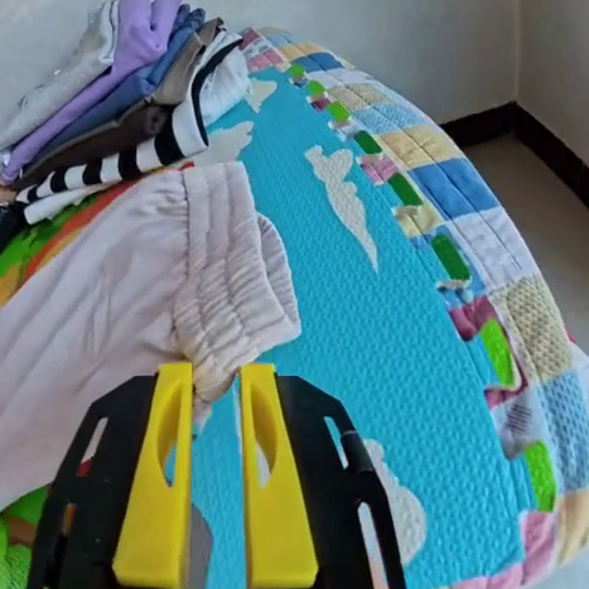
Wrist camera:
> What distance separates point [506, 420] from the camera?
7.4 inches
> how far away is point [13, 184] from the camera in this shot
19.0 inches
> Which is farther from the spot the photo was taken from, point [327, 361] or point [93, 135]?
point [93, 135]
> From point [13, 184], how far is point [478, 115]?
52.2 inches
